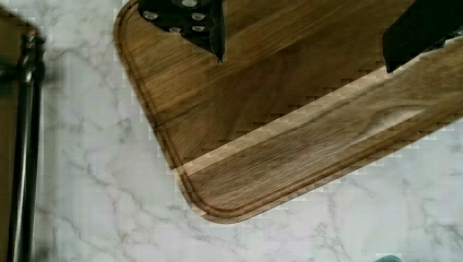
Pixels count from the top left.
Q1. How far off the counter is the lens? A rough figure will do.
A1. 41 cm

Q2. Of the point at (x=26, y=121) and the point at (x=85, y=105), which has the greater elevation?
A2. The point at (x=26, y=121)

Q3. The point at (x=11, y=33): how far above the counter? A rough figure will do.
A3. 5 cm

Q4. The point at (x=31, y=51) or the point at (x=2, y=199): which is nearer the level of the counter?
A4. The point at (x=2, y=199)

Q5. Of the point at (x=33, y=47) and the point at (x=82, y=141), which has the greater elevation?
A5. The point at (x=33, y=47)

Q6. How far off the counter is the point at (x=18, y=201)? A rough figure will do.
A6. 8 cm

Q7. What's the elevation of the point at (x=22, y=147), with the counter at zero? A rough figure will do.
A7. 8 cm

